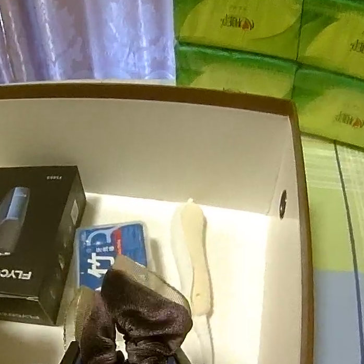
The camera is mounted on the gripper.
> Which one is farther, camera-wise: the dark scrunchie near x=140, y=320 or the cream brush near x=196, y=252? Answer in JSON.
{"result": "cream brush"}
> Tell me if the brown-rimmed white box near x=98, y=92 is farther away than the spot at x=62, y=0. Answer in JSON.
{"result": false}
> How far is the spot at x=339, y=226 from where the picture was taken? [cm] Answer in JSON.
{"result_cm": 33.4}
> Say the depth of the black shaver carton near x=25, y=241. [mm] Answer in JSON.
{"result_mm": 256}
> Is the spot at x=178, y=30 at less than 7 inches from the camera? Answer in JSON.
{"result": false}
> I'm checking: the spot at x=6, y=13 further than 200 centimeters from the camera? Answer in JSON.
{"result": false}
